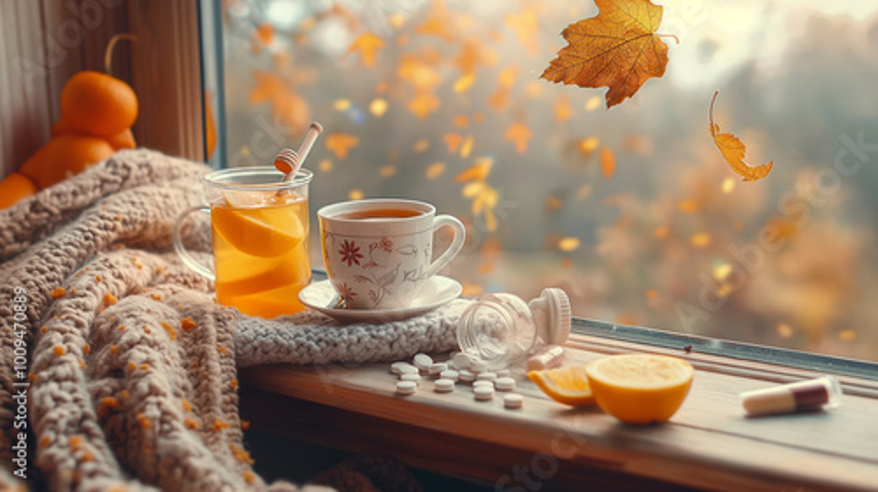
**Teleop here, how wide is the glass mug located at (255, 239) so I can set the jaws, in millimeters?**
115 millimeters

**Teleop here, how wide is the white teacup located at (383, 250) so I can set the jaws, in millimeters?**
116 millimeters

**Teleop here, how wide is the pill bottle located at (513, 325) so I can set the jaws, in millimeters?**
55 millimeters

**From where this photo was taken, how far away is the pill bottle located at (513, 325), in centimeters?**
Estimated at 98.5 centimeters.

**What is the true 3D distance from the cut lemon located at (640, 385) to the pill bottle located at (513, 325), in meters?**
0.168 meters

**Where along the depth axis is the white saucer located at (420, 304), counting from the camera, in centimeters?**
The depth is 100.8 centimeters.

